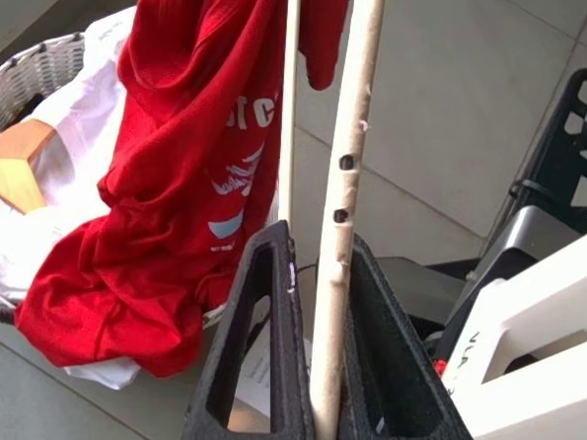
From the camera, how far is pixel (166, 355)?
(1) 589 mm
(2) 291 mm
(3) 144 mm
1

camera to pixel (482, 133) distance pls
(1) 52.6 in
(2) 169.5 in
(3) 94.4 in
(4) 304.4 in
1

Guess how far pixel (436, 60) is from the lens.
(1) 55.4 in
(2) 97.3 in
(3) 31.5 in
1

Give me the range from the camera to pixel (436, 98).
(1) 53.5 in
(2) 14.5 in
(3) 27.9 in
1

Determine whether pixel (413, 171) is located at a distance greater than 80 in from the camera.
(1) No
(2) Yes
1

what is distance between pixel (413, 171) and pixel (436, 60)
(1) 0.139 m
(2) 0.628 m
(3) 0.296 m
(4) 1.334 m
3

